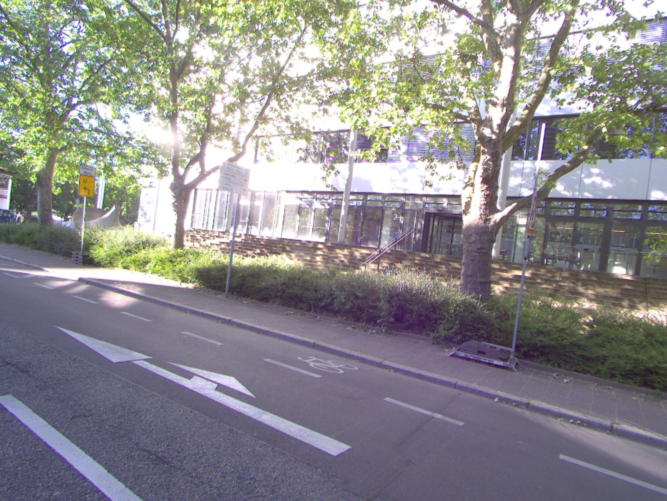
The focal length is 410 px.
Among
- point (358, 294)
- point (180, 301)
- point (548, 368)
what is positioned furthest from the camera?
point (180, 301)

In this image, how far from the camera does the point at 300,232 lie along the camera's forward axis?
2914cm

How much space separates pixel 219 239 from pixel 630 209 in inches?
840

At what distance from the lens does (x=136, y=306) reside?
9.35m

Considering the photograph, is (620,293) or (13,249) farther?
(13,249)

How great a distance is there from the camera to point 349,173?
808 inches

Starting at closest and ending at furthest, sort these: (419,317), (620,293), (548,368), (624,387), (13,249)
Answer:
(624,387) < (548,368) < (419,317) < (620,293) < (13,249)

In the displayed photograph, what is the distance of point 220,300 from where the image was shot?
1104 centimetres

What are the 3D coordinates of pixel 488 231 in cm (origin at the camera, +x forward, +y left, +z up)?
(846, -323, 38)

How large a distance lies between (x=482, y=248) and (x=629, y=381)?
3.32 meters

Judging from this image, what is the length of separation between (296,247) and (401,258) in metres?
5.81

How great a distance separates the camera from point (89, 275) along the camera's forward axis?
42.4 ft

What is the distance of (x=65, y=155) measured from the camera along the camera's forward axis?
2423 cm

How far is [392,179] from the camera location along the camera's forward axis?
925 inches

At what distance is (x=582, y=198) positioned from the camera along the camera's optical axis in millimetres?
18064

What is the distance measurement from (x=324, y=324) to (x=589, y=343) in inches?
208

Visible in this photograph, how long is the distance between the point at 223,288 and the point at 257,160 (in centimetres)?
1960

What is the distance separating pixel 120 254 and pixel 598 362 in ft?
47.8

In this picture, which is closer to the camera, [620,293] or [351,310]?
[351,310]

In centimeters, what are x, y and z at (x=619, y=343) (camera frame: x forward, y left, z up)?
(702, -505, -157)

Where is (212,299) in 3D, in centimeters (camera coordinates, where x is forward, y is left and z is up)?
(1098, 319, -126)

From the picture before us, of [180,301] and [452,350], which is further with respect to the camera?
[180,301]

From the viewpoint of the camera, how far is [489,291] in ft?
27.9
